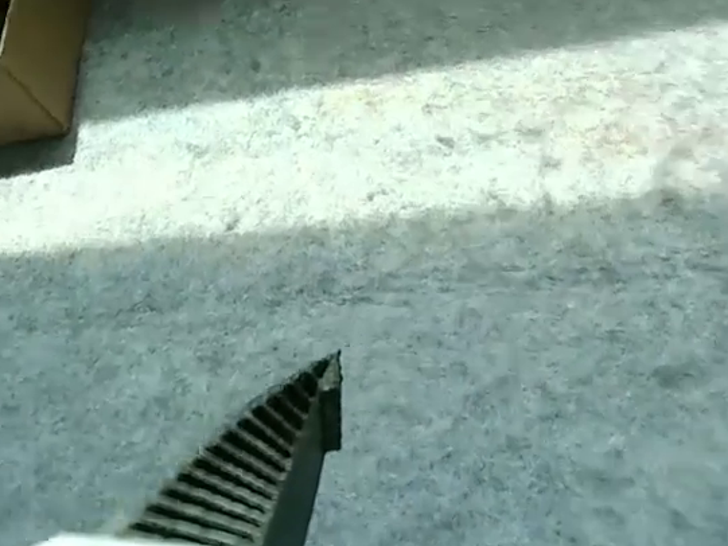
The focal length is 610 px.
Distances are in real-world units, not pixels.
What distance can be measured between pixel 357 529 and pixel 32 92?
0.775 ft

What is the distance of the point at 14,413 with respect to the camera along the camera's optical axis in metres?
0.233

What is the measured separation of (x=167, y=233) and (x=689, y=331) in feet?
0.671

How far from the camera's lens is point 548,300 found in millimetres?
216

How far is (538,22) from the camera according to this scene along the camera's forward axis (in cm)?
28.1

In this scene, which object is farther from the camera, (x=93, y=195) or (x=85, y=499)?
(x=93, y=195)

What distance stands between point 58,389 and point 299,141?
0.462 feet

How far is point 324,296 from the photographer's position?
0.233 metres

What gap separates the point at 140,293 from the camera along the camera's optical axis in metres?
0.249

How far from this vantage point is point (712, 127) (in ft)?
0.782

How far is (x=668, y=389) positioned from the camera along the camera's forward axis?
0.641 ft

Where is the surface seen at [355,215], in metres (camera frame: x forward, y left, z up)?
(0.248, 0.003, 0.023)

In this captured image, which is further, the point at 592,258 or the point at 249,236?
the point at 249,236

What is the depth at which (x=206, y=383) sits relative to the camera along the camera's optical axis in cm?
22.4

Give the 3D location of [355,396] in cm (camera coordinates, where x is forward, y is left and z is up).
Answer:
(21.2, 0.3, -4.3)

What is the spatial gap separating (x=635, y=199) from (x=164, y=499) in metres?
0.202

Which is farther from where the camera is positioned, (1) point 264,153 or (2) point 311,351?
(1) point 264,153
